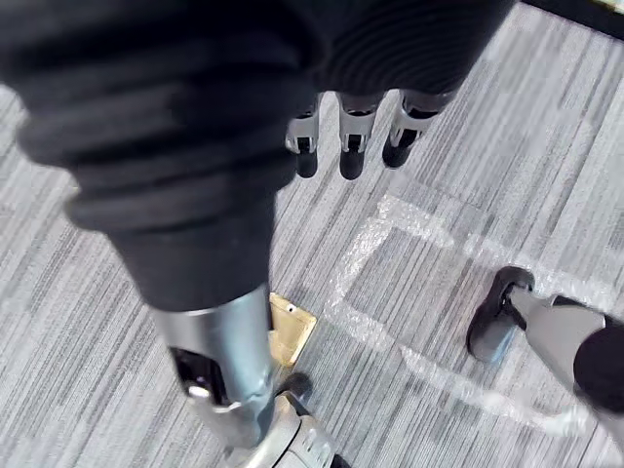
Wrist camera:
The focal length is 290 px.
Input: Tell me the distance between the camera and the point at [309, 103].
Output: 5.5cm
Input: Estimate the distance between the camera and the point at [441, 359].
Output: 54.4cm
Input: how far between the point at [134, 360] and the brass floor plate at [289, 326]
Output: 32.9cm
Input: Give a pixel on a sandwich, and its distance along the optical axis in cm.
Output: I can't see the sandwich here.
